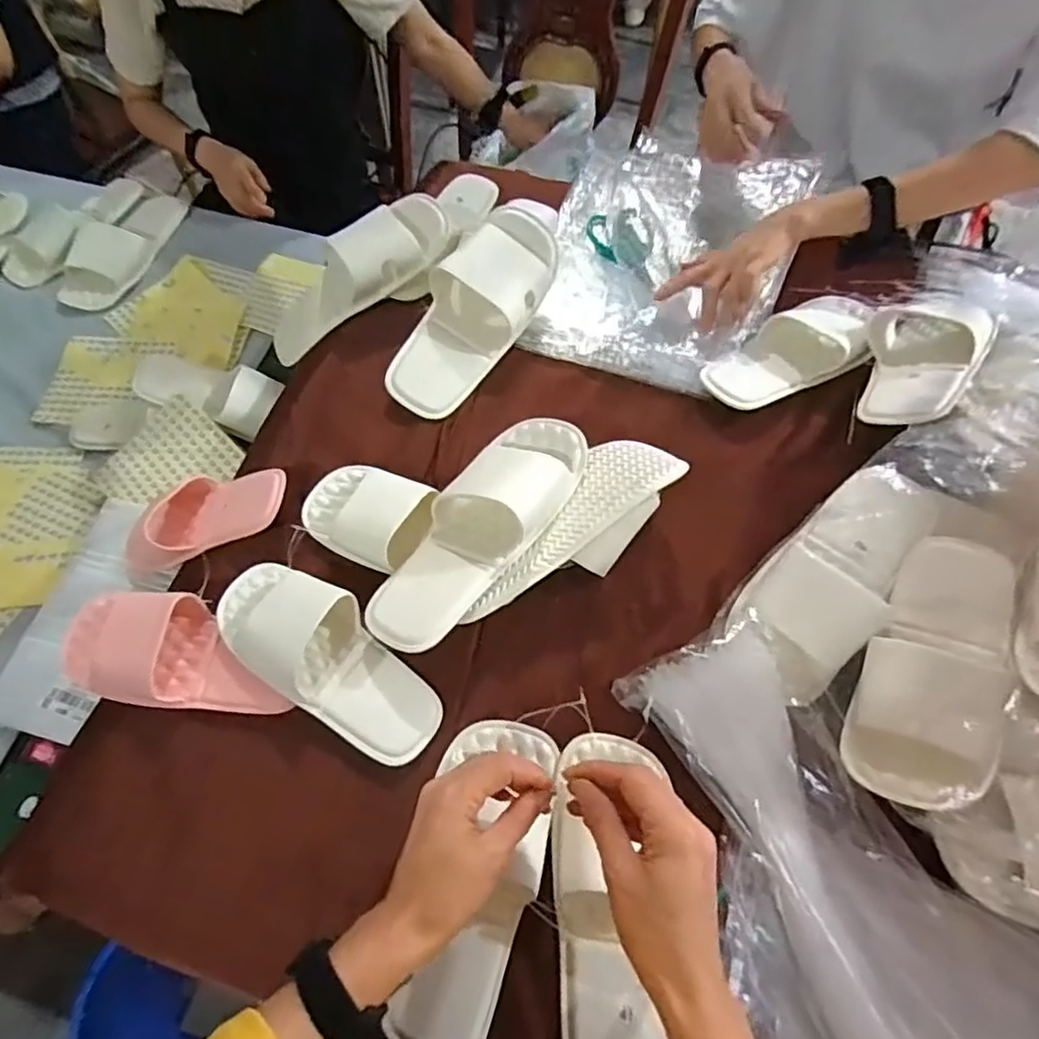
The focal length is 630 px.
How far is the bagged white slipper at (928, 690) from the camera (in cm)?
51.6
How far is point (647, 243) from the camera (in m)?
0.782
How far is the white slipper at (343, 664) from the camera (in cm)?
56.6
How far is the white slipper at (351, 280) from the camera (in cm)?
80.4
